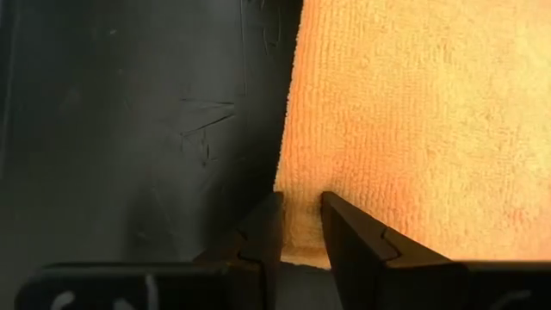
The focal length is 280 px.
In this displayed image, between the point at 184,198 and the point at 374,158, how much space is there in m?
0.08

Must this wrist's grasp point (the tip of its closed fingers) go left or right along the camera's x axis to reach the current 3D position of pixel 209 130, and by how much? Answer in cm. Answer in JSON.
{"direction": "left", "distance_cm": 3.6}

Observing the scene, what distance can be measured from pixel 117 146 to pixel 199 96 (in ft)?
0.12

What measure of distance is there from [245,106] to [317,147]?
34mm

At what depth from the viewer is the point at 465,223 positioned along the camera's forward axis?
4.75 inches

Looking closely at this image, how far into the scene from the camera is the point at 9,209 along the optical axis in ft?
0.33

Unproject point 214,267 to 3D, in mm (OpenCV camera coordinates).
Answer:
(-8, 14, 35)

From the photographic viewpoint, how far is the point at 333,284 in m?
0.11

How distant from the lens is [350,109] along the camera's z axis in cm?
11.8

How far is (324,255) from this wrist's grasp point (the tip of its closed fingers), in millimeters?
22

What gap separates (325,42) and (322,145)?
0.04 m

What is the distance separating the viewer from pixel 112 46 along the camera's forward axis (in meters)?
0.10

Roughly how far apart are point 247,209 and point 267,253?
4.8 centimetres

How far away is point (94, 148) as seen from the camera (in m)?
0.10

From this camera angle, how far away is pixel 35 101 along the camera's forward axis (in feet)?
0.33

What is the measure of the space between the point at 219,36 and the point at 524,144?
0.14 meters

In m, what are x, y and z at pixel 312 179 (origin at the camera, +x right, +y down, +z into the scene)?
(0.014, 0.009, 0.115)

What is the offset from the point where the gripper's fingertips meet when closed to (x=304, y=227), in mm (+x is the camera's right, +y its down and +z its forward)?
(1, 9, 3)

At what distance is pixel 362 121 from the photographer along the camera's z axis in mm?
119

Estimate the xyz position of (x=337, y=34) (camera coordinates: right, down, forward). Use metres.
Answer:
(0.026, -0.052, 0.118)

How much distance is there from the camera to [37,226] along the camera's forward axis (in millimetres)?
101

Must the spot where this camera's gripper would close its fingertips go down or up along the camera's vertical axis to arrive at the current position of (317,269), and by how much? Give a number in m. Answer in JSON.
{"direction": "down", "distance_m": 0.027}
